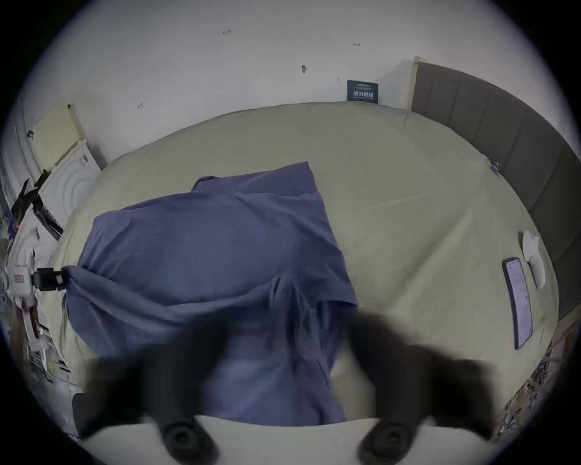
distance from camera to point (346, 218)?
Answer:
Roughly 0.218 meters
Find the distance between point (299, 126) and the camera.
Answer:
Roughly 0.440 meters
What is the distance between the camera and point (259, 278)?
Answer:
Roughly 0.197 meters
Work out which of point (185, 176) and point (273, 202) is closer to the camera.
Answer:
Point (273, 202)
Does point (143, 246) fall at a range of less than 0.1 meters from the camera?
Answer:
No
